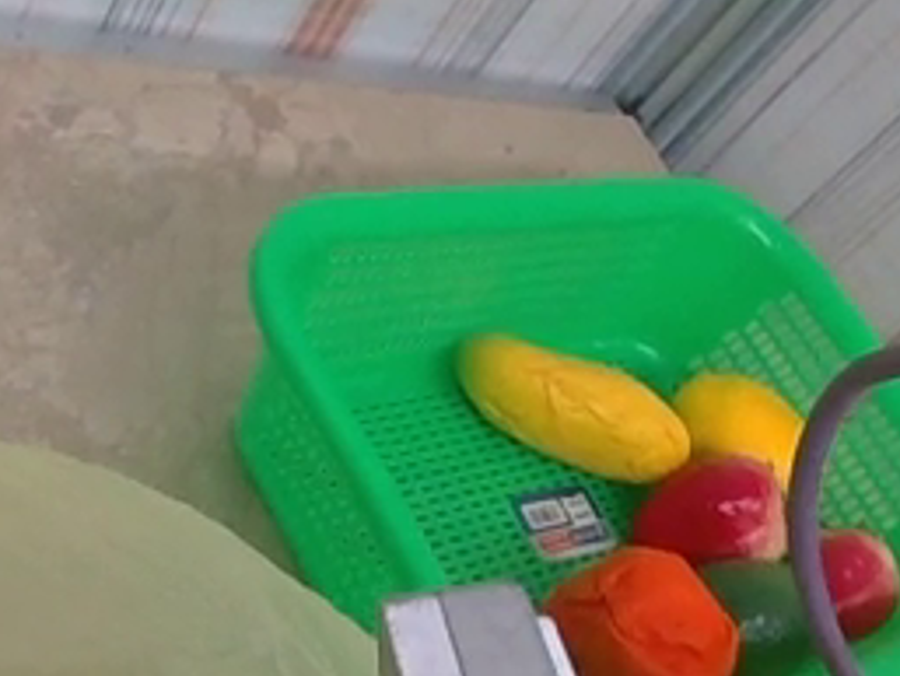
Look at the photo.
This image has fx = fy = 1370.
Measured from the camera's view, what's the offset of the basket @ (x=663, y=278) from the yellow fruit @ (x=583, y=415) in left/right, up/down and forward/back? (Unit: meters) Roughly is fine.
0.06 m right, 0.07 m up and 0.09 m forward.
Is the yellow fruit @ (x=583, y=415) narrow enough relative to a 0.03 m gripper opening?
No.
